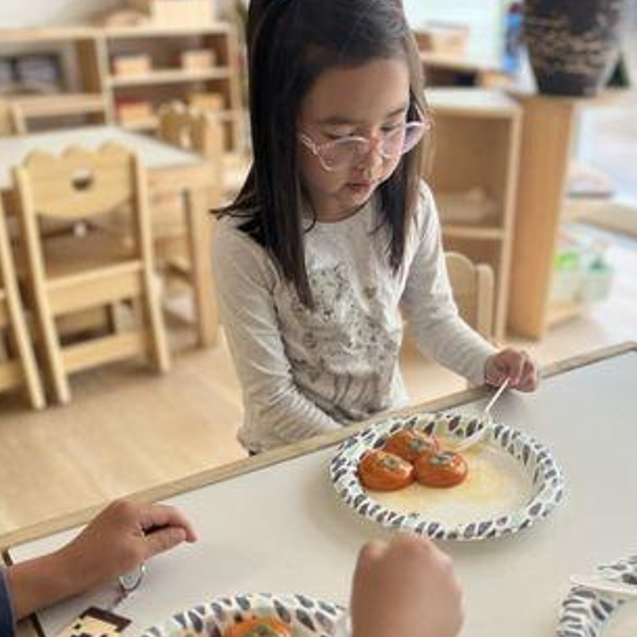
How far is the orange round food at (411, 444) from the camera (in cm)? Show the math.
Endpoints: (382, 447), (440, 444)
True size ~ 6.0 cm
Size in pixels = sqrt((440 - 382)**2 + (447 - 444)**2) = 58 px
Focal length ~ 870 px
Depth = focal length * true size / size in pixels = 870 * 6.0 / 58 = 90.0 cm
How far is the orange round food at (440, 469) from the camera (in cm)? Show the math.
Endpoints: (413, 469), (468, 469)
True size ~ 5.4 cm
Size in pixels = 468 - 413 = 55 px
Depth = focal length * true size / size in pixels = 870 * 5.4 / 55 = 85.4 cm
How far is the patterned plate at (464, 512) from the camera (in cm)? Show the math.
Endpoints: (333, 487), (562, 472)
True size ~ 22.5 cm
Size in pixels = sqrt((562 - 333)**2 + (487 - 472)**2) = 229 px
Depth = focal length * true size / size in pixels = 870 * 22.5 / 229 = 85.5 cm
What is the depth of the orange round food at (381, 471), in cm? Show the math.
Endpoints: (357, 470), (413, 470)
True size ~ 5.5 cm
Size in pixels = 413 - 357 = 56 px
Depth = focal length * true size / size in pixels = 870 * 5.5 / 56 = 85.4 cm
